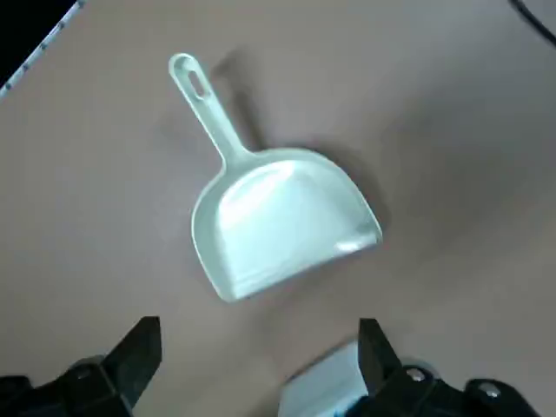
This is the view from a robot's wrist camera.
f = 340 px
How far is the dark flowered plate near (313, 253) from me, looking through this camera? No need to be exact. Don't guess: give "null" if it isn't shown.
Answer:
null
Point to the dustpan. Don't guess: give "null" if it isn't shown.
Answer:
(278, 217)
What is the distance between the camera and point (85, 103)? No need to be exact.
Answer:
46 centimeters
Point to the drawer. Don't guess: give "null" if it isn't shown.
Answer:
null
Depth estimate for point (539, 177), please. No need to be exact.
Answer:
41 centimeters
